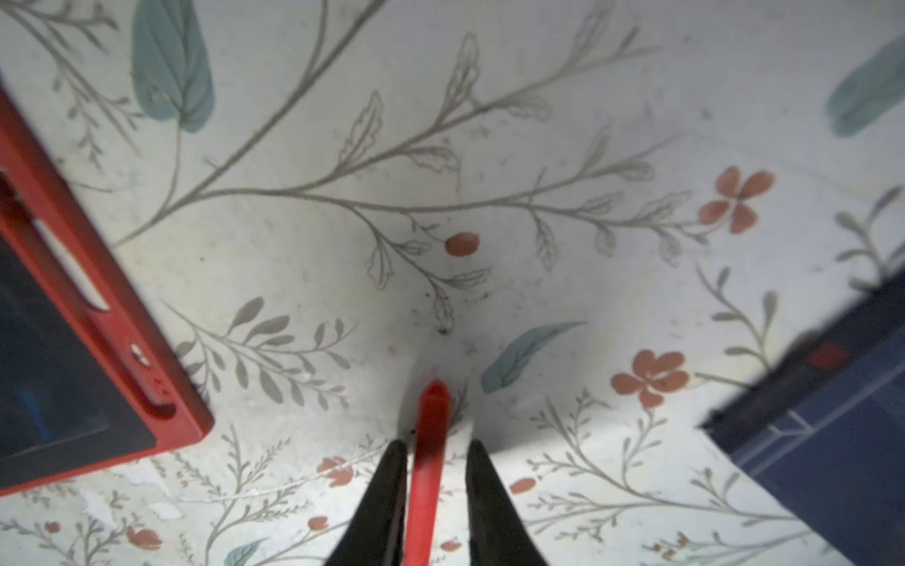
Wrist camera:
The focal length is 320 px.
Find the gripper displacement, left-right and up-down in the camera view, that aligns it with the red stylus. (Unit: centimetres)
Answer: 0.2 centimetres left, then 1.8 centimetres up
